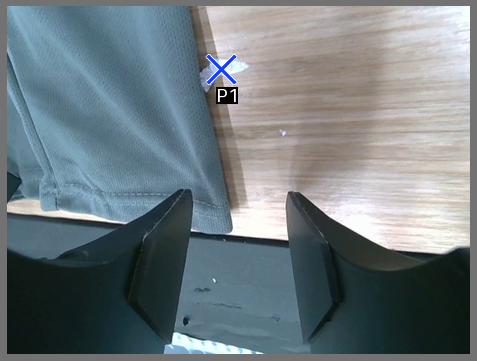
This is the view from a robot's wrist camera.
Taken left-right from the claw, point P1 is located 0.006 m to the left.
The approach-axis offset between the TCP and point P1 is 0.032 m.
